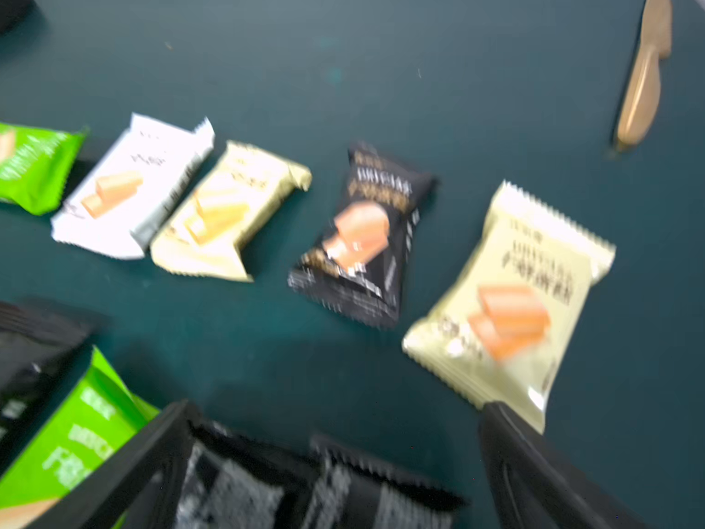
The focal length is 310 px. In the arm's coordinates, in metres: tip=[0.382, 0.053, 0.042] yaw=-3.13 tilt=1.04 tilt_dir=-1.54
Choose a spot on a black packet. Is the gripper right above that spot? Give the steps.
Black packet: at (309, 489)
Where the gripper would land: (328, 434)
Offset right in the picture ≈ -0.006 m
Offset up in the picture ≈ -0.016 m
Picture right, in the arm's axes = (cos(yaw), sin(yaw)) = (cos(-3.13), sin(-3.13)) = (-1.000, -0.012)
Picture up, in the arm's axes = (-sin(yaw), cos(yaw)) = (0.012, -1.000)
Move = offset right · picture right + offset up · picture up = -0.006 · (-1.000, -0.012) + (-0.016) · (0.012, -1.000) = (0.006, 0.016) m
New position = tip + move = (0.382, 0.053) + (0.006, 0.016) = (0.388, 0.069) m
Distance to move = √(0.006² + 0.016²) = 0.017 m
Lined up (within 0.02 m)? 0.017 < 0.02, so yes
